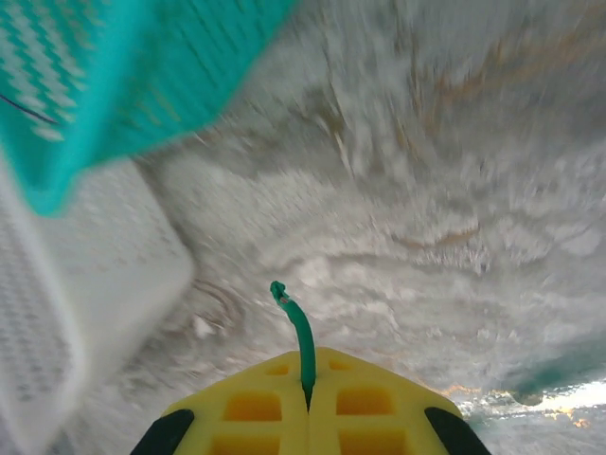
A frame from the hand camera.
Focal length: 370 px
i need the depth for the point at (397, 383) Looks like 7.1 centimeters.
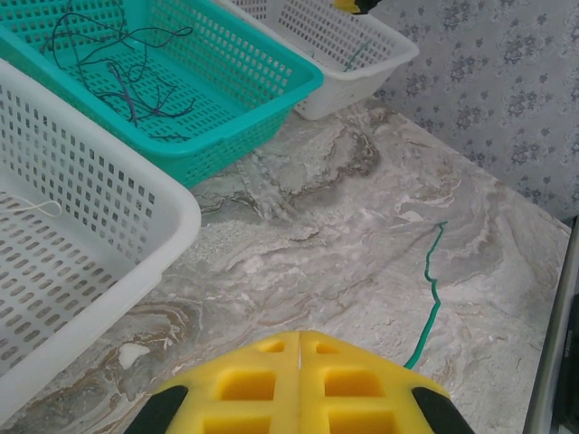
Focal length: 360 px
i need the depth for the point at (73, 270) Looks like 29.6 centimeters.
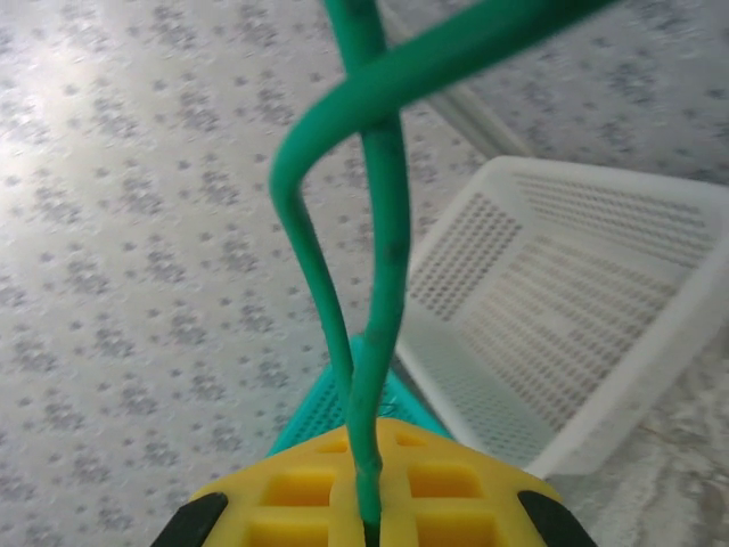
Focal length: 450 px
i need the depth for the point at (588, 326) Looks like 44.4 centimeters.
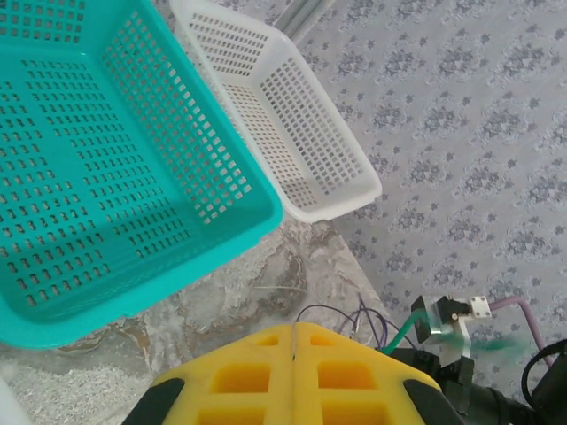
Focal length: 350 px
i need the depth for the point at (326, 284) Looks like 52.6 centimeters.
